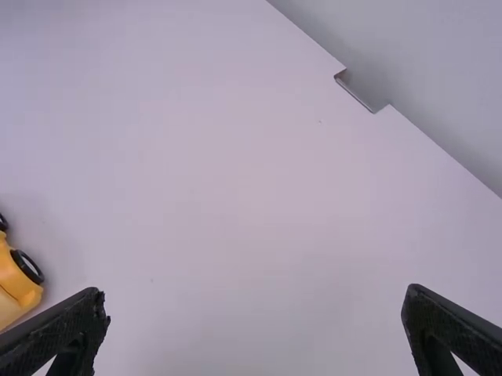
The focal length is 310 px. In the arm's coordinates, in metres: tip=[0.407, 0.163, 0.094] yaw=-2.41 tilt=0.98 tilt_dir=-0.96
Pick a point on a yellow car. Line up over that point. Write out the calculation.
Yellow car: pixel (21, 278)
Going straight down, the gripper lands at: (222, 338)
Offset right in the picture ≈ -0.126 m
Offset up in the picture ≈ 0.031 m
Picture right, in the arm's axes = (cos(yaw), sin(yaw)) = (cos(-2.41), sin(-2.41)) = (-0.744, -0.668)
Picture up, in the arm's axes = (-sin(yaw), cos(yaw)) = (0.668, -0.744)
Move = offset right × picture right + offset up × picture up = -0.126 × (-0.744, -0.668) + 0.031 × (0.668, -0.744) = (0.114, 0.061) m
Target = tip + move = (0.407, 0.163) + (0.114, 0.061) = (0.521, 0.224) m
Distance to move = √(0.114² + 0.061²) = 0.129 m
Lined up before the move (within 0.02 m)? 0.129 ≥ 0.02, so no
